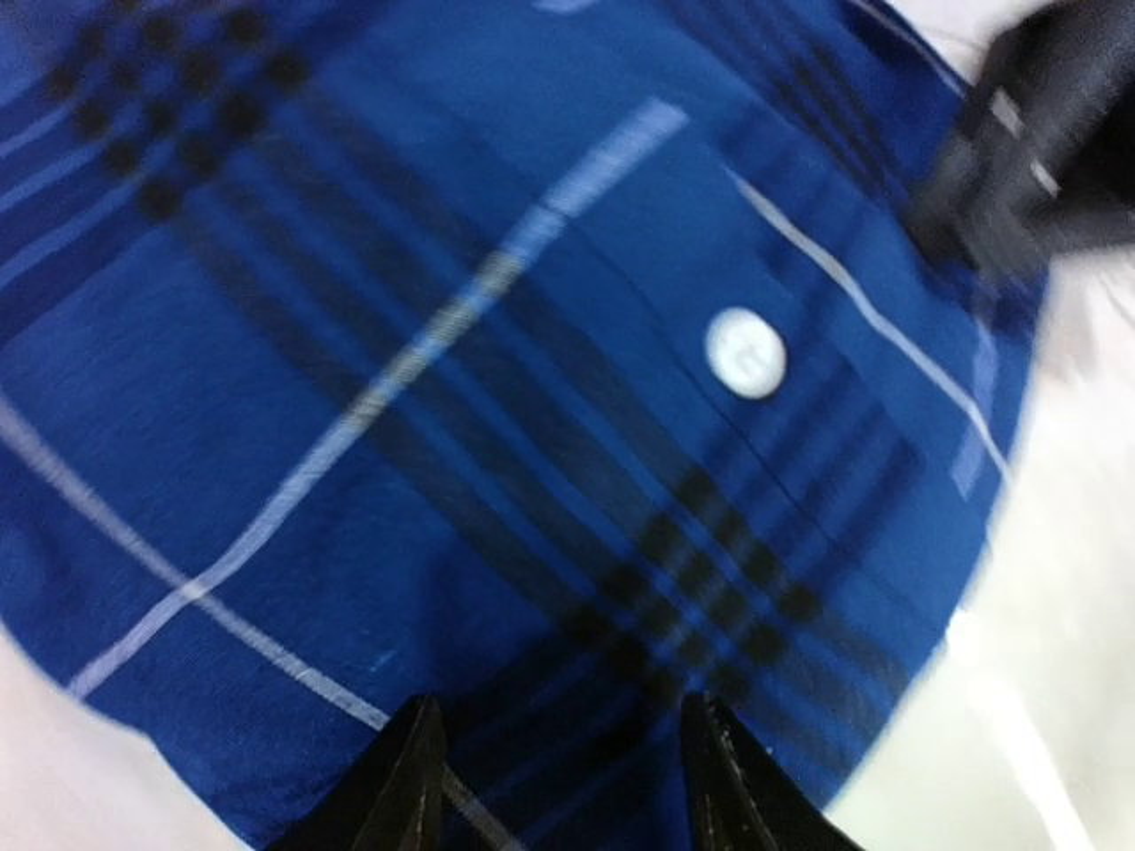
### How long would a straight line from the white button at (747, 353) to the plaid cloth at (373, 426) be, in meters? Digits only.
0.071

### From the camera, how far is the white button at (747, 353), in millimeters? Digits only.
114

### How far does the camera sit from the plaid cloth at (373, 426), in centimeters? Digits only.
9.6

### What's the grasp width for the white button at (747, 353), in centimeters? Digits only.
1.8

